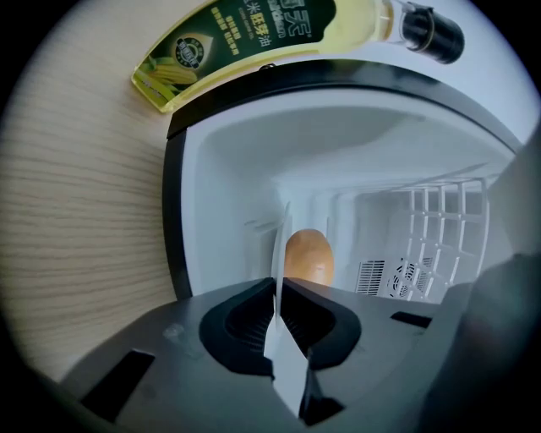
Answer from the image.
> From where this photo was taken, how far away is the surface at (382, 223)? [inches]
Roughly 7.6 in from the viewpoint.
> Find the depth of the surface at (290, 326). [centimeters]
Around 8.2 cm.
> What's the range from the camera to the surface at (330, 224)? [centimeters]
Looks like 22.0 cm.
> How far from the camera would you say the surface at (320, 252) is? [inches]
Somewhere near 4.9 in.
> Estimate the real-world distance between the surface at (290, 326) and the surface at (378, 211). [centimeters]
Roughly 23.2 cm in a straight line.
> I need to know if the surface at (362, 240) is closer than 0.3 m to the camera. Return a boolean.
true
